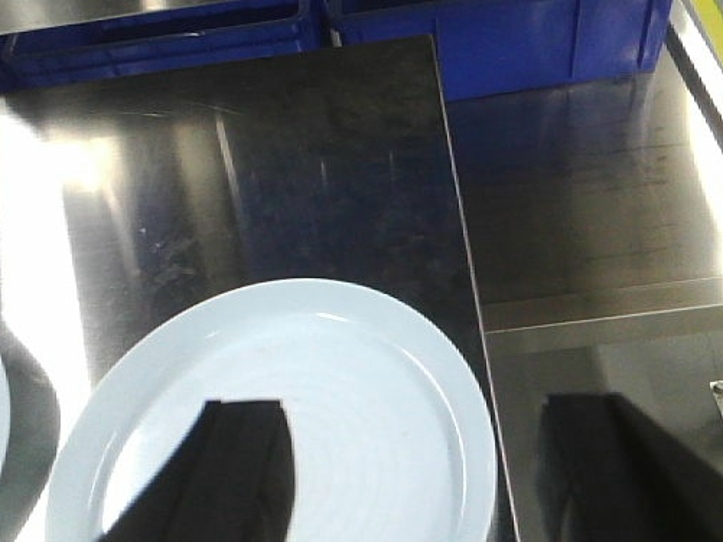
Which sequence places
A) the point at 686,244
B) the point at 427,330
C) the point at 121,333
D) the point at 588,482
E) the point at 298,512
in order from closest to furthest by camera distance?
1. the point at 588,482
2. the point at 298,512
3. the point at 427,330
4. the point at 121,333
5. the point at 686,244

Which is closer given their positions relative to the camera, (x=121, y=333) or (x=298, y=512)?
(x=298, y=512)

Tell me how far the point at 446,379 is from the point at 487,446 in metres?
0.037

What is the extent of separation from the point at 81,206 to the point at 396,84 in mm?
208

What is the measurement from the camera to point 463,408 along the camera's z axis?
30.1 centimetres

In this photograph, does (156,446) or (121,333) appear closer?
(156,446)

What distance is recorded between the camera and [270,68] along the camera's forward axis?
1.624 ft

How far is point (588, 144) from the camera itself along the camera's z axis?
3.277 ft

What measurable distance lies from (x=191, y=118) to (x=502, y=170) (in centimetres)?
61.1

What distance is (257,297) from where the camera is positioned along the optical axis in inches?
13.81

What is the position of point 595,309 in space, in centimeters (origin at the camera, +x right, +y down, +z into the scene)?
(26.4, 4.3, 80.1)

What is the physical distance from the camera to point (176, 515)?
8.8 cm

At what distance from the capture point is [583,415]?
0.103 meters

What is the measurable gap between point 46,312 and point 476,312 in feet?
0.741

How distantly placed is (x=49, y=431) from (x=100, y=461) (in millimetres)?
43

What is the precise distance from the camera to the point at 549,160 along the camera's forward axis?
3.262 feet

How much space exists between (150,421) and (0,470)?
70mm

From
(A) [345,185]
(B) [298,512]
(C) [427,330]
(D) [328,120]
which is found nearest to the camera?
(B) [298,512]

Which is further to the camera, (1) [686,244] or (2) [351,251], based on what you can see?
(1) [686,244]

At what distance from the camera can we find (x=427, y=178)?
40.9 centimetres

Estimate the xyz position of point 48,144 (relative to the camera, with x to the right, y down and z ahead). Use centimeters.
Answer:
(-20.2, -8.2, 47.9)

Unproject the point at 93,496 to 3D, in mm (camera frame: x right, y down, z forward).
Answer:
(-111, 94, 310)

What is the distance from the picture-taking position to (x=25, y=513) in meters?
0.322
